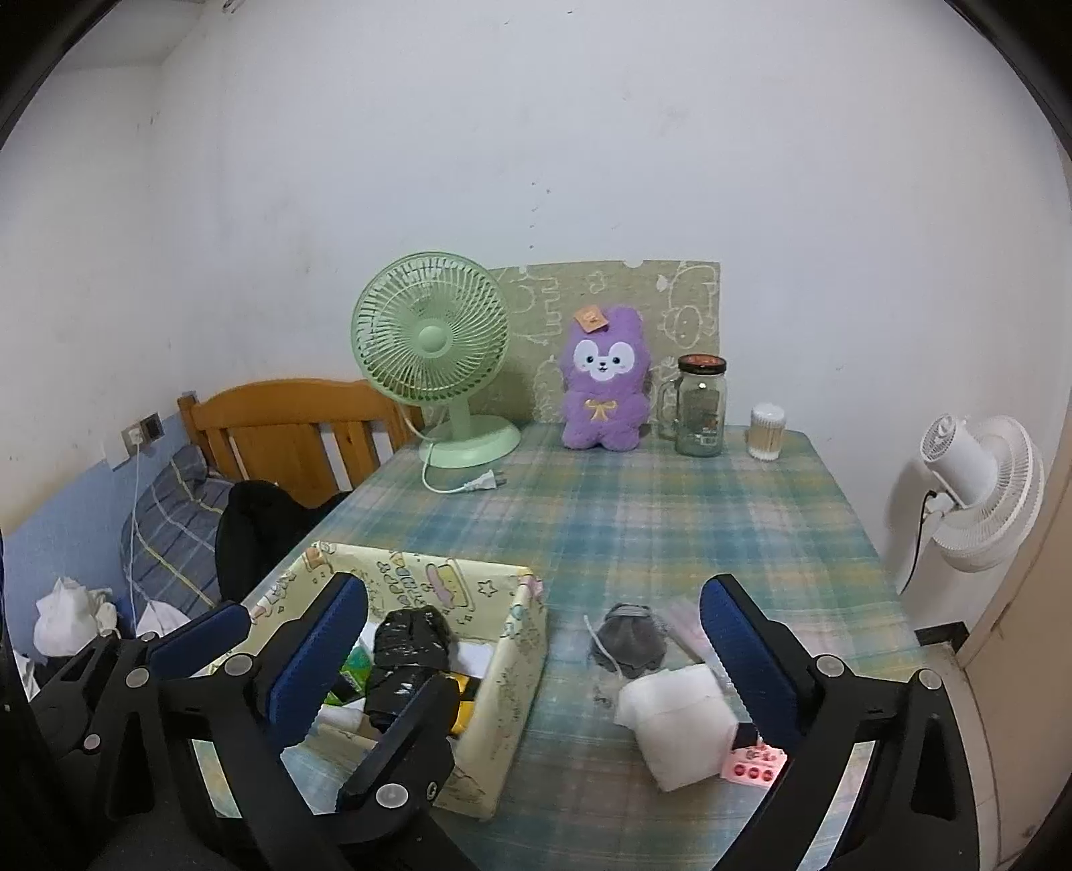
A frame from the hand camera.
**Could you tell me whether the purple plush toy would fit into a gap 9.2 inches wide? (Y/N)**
Y

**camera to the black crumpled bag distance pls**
The camera's distance to the black crumpled bag comes out to 9.7 inches.

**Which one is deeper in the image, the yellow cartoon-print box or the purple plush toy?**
Between the purple plush toy and the yellow cartoon-print box, the more distant from the lens is the purple plush toy.

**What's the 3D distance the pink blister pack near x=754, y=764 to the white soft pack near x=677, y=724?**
The direct distance between the pink blister pack near x=754, y=764 and the white soft pack near x=677, y=724 works out to 2.5 inches.

